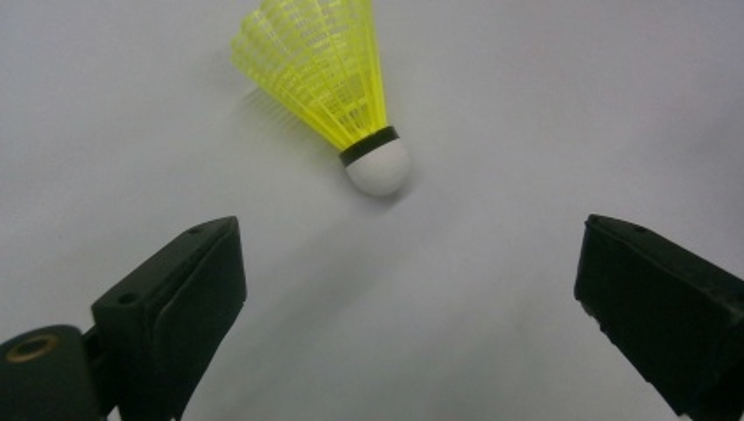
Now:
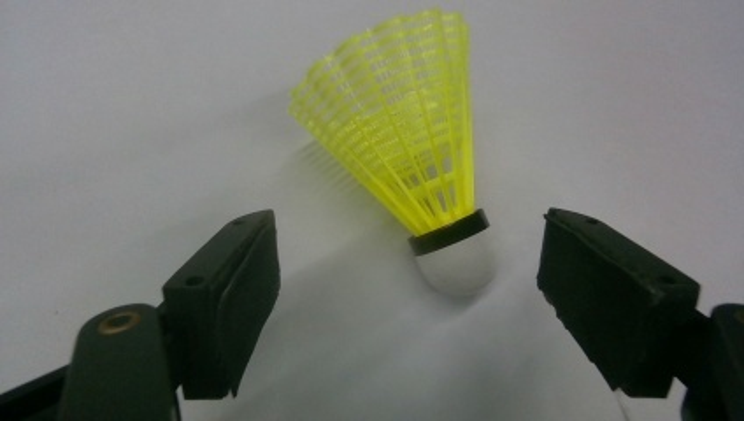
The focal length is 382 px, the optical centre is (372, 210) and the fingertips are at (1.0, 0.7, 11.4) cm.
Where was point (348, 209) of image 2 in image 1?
[290, 141]
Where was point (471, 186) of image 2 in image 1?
[382, 108]
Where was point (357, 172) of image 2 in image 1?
[291, 105]
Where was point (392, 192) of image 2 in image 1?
[321, 118]
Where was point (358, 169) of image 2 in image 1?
[292, 102]
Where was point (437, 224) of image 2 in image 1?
[357, 138]
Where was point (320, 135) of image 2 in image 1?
[259, 79]
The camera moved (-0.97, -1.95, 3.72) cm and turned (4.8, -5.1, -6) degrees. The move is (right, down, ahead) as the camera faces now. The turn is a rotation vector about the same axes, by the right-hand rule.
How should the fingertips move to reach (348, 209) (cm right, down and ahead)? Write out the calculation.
Same point in image 1: (290, 141)
Lens distortion: small
Without the rotation = (290, 141) rotated by (-4.8, 5.1, 6) degrees = (331, 168)
Shift in y = 168 − 209 = -41 px
Pixels from centre = 168 − 210 = -42 px
Depth = (focal length × move down − pixels from centre × move ahead) / shift = (382 × (-1.95) − (-42) × 3.72) / (-41) = (-744.9 − (-156.24)) / (-41) = -588.66 / (-41) = 14.4 cm
Right of the camera = (x − centre x) × depth / focal length = (348 − 372) × 14.4 / 382 = -0.9 cm
Down from the camera = (y − centre y) × depth / focal length = (209 − 210) × 14.4 / 382 = 0.0 cm
Offset = (right, down, depth) − fingertips = (-0.9, 0.0, 14.4) − (1.0, 0.7, 11.4) = (-1.9, -0.7, 3.0) cm
If I closed now, would that point be between the fingertips? no
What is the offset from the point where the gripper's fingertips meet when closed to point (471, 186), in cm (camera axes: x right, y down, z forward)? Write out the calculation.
Same point in image 1: (382, 108)
Lens distortion: small
Without the rotation = (382, 108) rotated by (-4.8, 5.1, 6) degrees = (425, 144)
Shift in x = 425 − 471 = -46 px
Pixels from centre = 425 − 372 = 53 px
Depth = (focal length × move right − pixels from centre × move ahead) / shift = (382 × (-0.97) − 53 × 3.72) / (-46) = (-370.54 − 197.16) / (-46) = -567.7 / (-46) = 12.3 cm
Right of the camera = (x − centre x) × depth / focal length = (471 − 372) × 12.3 / 382 = 3.2 cm
Down from the camera = (y − centre y) × depth / focal length = (186 − 210) × 12.3 / 382 = -0.8 cm
Offset = (right, down, depth) − fingertips = (3.2, -0.8, 12.3) − (1.0, 0.7, 11.4) = (2.2, -1.5, 0.9) cm
If I closed now, would that point be between the fingertips? maybe
